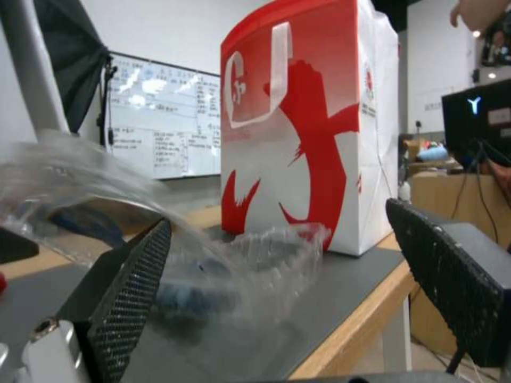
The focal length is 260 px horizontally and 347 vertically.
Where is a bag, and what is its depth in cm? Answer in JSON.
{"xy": [309, 67], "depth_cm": 37.2}
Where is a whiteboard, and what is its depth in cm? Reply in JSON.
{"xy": [162, 117], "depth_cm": 262.4}
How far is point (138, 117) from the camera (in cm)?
244.7
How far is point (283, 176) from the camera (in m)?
0.415
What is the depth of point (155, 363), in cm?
18.5
